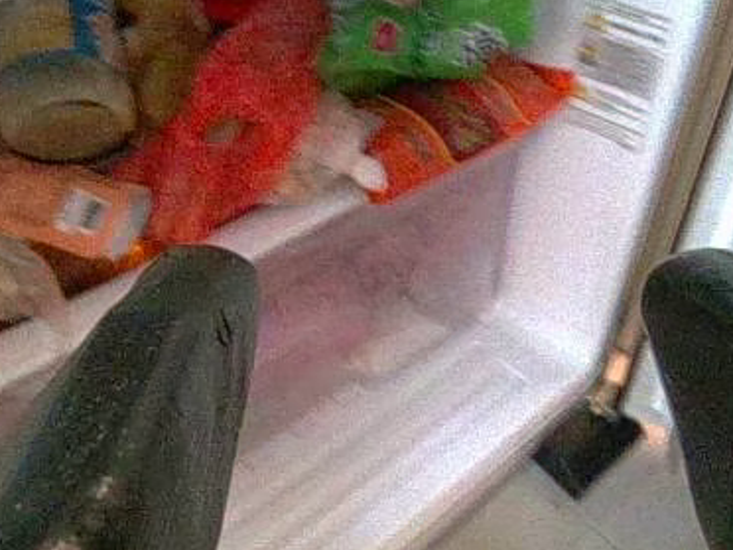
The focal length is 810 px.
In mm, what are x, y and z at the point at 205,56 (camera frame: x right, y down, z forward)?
(-93, -127, 469)

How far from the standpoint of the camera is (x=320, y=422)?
0.73 metres

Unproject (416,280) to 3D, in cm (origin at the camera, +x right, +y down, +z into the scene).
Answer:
(4.4, 0.5, 70.3)

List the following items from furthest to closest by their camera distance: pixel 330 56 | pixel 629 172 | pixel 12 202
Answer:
pixel 629 172 → pixel 330 56 → pixel 12 202

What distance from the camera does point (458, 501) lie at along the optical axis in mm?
754

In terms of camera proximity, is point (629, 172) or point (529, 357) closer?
point (629, 172)

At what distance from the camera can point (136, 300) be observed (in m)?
0.08

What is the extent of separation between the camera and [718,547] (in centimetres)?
8.7

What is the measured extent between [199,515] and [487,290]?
0.73 meters

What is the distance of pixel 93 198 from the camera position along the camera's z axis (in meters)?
0.44

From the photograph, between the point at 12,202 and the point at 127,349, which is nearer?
the point at 127,349

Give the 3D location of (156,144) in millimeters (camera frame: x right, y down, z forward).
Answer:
(-124, -77, 480)

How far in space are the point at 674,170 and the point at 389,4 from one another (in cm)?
25.6

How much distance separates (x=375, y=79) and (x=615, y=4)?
18.4 cm

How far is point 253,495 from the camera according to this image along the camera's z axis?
0.72 m

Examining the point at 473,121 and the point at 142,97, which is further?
the point at 473,121

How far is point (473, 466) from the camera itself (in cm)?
76.7

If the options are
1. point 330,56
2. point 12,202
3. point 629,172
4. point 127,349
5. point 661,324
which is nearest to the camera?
point 127,349

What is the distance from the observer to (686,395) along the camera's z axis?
0.09 meters

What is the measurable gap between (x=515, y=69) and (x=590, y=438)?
399 millimetres

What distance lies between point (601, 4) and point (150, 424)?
1.925ft

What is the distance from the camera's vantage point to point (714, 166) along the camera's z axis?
0.59 meters

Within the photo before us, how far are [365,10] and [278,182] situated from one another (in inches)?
5.03
